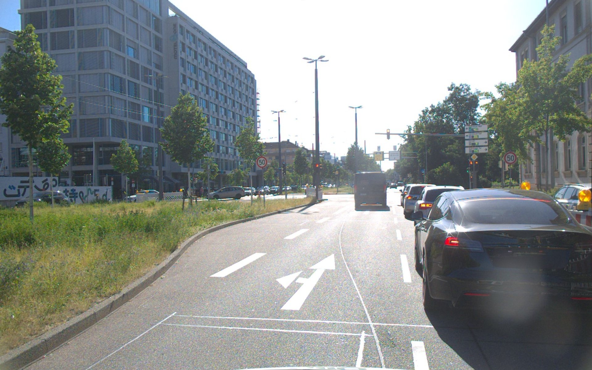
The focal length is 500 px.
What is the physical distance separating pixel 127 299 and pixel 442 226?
159 inches

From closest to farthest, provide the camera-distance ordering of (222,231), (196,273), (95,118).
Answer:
1. (196,273)
2. (222,231)
3. (95,118)

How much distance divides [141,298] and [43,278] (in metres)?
1.79

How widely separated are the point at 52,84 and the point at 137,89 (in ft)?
231

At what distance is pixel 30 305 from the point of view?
231 inches

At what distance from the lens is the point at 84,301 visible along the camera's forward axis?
614 centimetres

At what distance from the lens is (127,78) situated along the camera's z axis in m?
76.1

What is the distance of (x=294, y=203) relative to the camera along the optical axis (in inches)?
1311

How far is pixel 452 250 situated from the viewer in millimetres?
5357

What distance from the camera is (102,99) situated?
7191 centimetres

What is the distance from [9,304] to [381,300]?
15.3ft

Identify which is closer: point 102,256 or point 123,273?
point 123,273

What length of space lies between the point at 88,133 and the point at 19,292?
7192 centimetres

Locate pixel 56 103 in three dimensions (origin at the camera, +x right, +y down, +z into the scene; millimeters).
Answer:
(-6396, -1957, 13045)

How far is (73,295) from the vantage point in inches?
247

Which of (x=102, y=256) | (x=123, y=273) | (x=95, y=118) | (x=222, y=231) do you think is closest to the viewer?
(x=123, y=273)

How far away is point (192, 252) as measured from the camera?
11.3 metres

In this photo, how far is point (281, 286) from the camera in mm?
7601

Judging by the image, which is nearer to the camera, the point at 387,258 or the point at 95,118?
the point at 387,258

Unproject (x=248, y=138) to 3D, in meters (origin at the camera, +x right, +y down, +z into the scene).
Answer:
(-3.43, -2.68, 32.47)

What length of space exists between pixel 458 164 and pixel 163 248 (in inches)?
2908

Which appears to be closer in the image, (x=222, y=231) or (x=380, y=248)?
(x=380, y=248)

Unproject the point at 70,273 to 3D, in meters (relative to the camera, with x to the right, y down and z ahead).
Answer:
(-3.26, 1.23, 7.03)
